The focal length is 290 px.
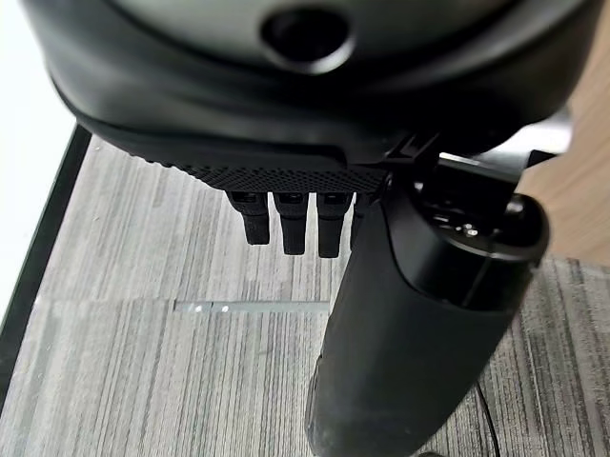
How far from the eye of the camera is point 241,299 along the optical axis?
0.529m

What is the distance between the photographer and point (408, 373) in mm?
67

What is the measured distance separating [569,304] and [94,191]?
3.079ft

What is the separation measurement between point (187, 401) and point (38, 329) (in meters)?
0.336

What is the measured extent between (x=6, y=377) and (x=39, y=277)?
187 mm

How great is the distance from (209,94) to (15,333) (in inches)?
30.23

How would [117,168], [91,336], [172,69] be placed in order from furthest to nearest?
1. [117,168]
2. [91,336]
3. [172,69]

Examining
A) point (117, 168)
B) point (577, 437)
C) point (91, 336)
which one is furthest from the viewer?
point (117, 168)

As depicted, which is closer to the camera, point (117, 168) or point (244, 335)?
point (244, 335)

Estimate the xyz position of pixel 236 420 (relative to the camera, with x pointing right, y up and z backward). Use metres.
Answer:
(-0.128, -0.286, -0.458)

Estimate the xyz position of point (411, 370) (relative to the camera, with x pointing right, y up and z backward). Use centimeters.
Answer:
(2.1, -3.0, -6.6)

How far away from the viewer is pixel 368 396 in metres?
0.075

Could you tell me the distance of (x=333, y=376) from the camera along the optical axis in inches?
3.27

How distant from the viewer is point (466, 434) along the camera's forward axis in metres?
0.406

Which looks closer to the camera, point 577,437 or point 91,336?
point 577,437

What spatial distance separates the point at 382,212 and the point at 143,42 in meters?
0.051

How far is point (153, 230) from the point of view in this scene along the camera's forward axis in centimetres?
60.5

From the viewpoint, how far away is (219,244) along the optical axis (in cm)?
57.5

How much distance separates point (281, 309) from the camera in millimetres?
512

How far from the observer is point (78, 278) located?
0.578 meters

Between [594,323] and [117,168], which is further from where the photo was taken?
[117,168]

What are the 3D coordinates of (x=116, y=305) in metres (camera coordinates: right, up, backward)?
(-0.382, -0.125, -0.550)

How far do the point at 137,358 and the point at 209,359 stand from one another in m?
0.130
